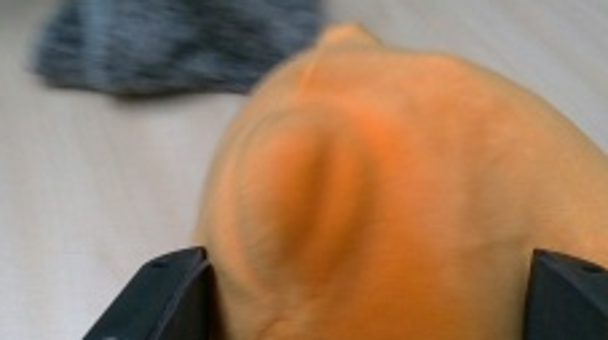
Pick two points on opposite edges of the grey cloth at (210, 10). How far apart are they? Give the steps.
Actual size ≈ 14.1 cm
Opposite edges: (57, 10), (325, 10)
Apparent size = 325 - 57 = 268 px
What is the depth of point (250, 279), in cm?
9.8
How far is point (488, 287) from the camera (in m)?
0.102
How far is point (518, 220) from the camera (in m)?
0.110
